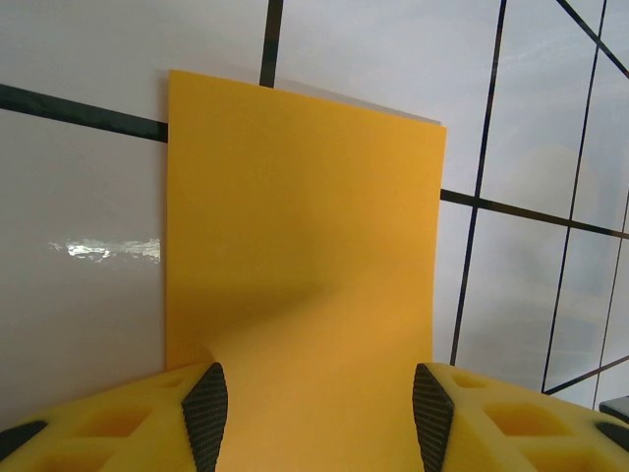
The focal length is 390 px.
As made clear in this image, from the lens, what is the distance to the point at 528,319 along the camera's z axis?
0.652 ft

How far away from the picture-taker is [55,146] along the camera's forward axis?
0.230ft

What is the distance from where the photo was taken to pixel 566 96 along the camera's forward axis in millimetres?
196

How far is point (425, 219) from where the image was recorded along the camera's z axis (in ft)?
0.446

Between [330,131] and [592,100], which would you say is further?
[592,100]

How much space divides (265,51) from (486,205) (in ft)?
0.366

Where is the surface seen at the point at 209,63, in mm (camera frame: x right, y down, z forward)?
(-23, -38, 85)

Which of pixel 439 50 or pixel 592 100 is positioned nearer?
pixel 439 50

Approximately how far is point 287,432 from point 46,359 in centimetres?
6.6

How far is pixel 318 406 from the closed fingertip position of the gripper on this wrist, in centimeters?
2.8

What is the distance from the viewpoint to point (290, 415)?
11.0 centimetres

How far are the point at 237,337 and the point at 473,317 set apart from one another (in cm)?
11.1

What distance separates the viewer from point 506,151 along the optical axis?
0.544 feet

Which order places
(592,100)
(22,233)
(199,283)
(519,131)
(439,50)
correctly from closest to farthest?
(22,233) → (199,283) → (439,50) → (519,131) → (592,100)

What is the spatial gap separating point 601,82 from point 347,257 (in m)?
0.211

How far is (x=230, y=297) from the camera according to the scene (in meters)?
0.095

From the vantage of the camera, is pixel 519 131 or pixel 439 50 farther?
pixel 519 131

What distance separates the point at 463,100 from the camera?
0.142 m

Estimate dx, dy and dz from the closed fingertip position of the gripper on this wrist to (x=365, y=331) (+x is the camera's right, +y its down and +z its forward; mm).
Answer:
(15, -4, 31)

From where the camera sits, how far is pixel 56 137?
0.070 m

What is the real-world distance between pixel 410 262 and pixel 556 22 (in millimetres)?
143

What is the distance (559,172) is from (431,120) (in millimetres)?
111

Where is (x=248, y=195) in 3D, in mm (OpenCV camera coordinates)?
(-16, -10, 94)

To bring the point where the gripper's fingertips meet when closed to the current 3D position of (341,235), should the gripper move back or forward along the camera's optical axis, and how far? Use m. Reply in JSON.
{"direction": "forward", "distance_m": 0.020}

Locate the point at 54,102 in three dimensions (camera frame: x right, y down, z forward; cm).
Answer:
(-4.6, -2.4, 6.9)

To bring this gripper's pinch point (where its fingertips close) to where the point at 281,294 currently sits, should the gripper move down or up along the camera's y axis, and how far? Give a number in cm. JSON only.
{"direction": "up", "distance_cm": 1.9}

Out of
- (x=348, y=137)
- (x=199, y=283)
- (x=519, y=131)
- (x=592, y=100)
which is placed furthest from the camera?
(x=592, y=100)
